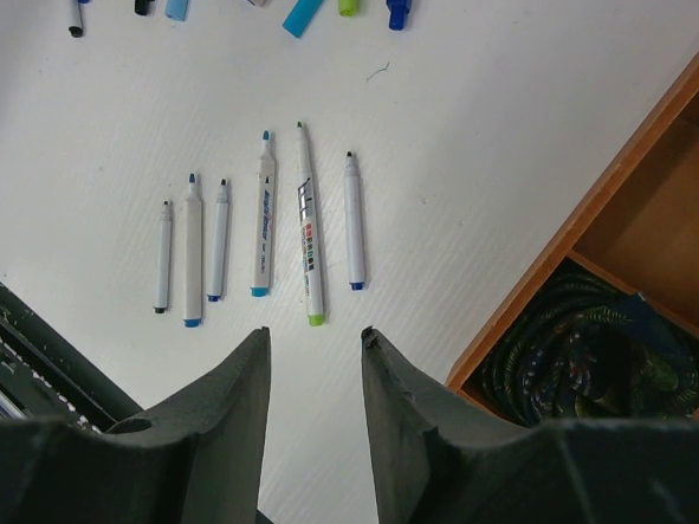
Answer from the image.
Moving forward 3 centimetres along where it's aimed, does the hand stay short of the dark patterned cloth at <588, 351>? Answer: no
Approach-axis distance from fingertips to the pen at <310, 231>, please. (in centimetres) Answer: 13 centimetres
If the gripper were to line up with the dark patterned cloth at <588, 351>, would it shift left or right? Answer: right
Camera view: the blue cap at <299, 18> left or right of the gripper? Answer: left
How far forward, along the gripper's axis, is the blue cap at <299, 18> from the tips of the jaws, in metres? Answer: 0.23 metres
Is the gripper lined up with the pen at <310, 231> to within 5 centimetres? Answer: no
